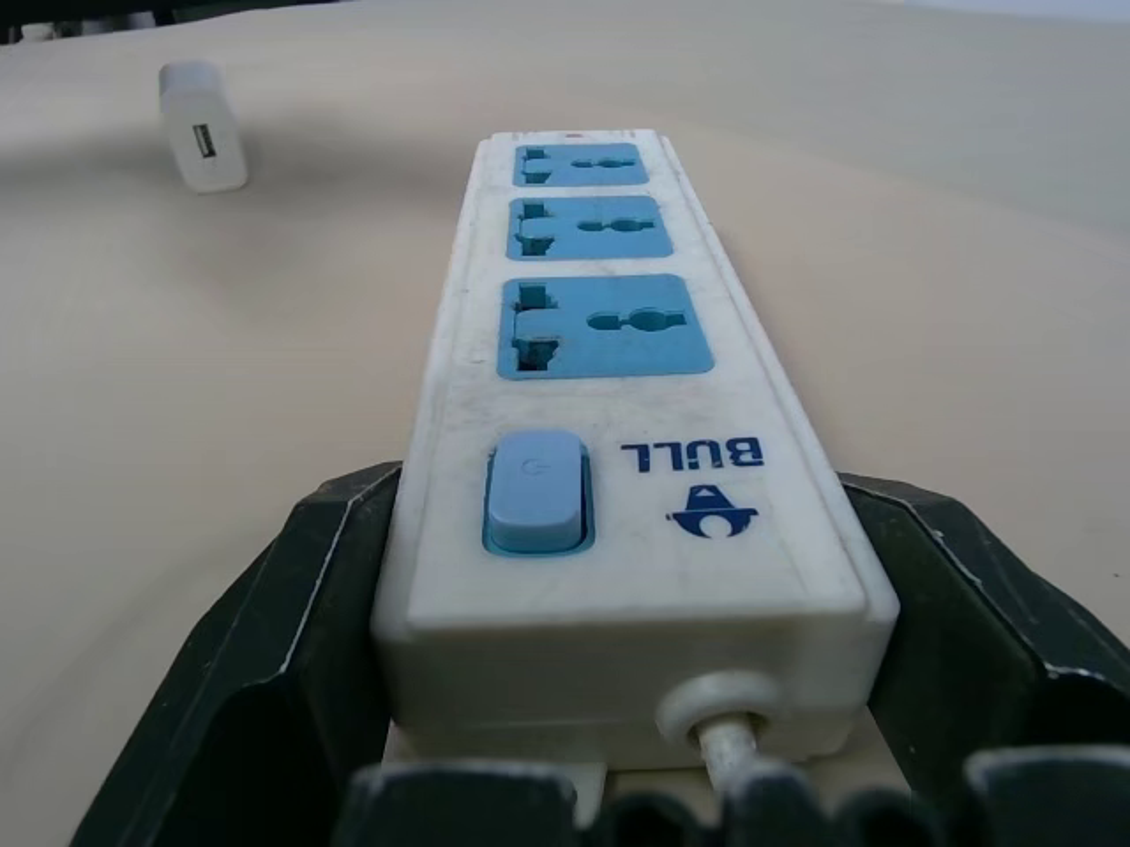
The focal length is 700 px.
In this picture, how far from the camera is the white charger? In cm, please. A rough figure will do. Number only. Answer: 27
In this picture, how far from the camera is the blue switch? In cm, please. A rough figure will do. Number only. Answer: 8
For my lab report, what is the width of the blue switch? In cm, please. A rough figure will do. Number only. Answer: 1
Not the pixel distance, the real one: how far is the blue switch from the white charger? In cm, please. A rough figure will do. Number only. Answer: 26
